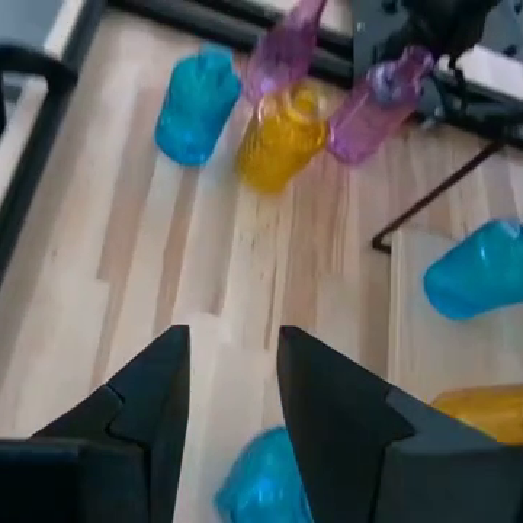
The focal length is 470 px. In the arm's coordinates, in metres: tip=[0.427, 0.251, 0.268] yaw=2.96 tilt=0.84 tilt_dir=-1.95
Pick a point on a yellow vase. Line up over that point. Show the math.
Yellow vase: at (286, 131)
Going straight down, the gripper lands at: (132, 454)
Offset right in the picture ≈ 0.110 m
Offset up in the picture ≈ 0.258 m
Picture right, in the arm's axes = (cos(yaw), sin(yaw)) = (cos(2.96), sin(2.96)) = (-0.984, 0.181)
Picture up, in the arm's axes = (-sin(yaw), cos(yaw)) = (-0.181, -0.984)
Move = offset right · picture right + offset up · picture up = 0.110 · (-0.984, 0.181) + 0.258 · (-0.181, -0.984) = (-0.155, -0.234) m
Goal = tip + move = (0.427, 0.251) + (-0.155, -0.234) = (0.272, 0.017) m
Distance to move = √((-0.155)² + (-0.234)²) = 0.281 m
Lined up already (within 0.02 m)? 0.281 ≥ 0.02, so no
